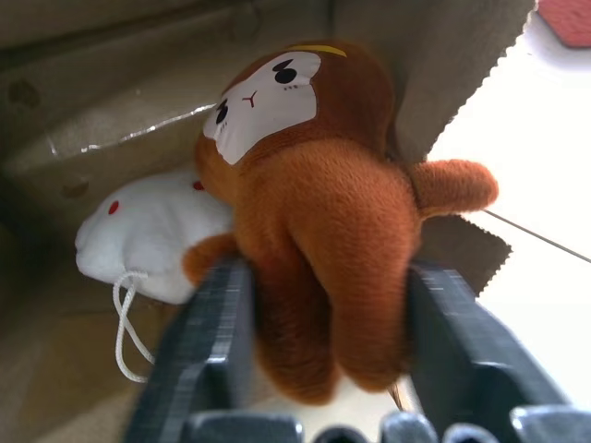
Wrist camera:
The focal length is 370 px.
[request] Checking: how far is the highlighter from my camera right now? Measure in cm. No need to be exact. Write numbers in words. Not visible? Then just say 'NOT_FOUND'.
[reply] NOT_FOUND
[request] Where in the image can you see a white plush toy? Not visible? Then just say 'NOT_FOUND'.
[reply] (149,231)
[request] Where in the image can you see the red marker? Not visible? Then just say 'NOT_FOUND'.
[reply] NOT_FOUND
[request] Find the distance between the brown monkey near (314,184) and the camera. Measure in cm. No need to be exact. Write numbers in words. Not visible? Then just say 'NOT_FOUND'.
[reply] nine centimetres
